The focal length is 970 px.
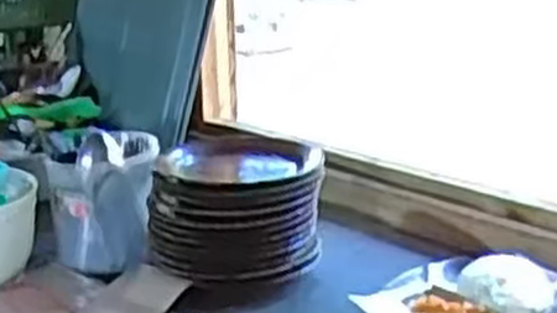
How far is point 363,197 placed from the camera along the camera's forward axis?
1288 millimetres

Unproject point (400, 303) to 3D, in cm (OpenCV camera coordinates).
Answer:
(11.9, 14.5, 98.7)

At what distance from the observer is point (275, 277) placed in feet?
3.54

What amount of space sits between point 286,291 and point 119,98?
551 mm

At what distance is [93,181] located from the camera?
3.714ft

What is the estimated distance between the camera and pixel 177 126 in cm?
138.3

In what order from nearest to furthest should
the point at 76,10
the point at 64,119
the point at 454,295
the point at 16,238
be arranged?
the point at 454,295, the point at 16,238, the point at 64,119, the point at 76,10

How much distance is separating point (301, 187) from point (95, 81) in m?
0.60

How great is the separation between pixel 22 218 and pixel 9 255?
0.05 m

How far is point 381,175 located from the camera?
130.6 centimetres

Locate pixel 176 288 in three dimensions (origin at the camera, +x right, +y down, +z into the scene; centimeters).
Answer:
(-11.2, 14.6, 107.4)

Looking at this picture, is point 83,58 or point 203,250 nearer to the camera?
point 203,250

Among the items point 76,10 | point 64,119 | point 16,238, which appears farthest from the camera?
point 76,10

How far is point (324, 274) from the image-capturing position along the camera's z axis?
1143 mm

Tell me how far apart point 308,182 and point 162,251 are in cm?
18.6

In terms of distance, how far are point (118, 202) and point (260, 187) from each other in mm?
182

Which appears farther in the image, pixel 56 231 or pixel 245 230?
pixel 56 231

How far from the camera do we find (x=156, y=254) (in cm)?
113.2

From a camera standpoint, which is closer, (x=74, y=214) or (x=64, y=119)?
(x=74, y=214)

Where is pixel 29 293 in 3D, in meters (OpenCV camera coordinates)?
(-0.288, 0.159, 1.114)

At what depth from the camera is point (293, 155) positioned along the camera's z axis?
1.18 meters

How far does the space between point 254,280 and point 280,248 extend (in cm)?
4.9

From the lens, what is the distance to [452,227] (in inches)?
48.43
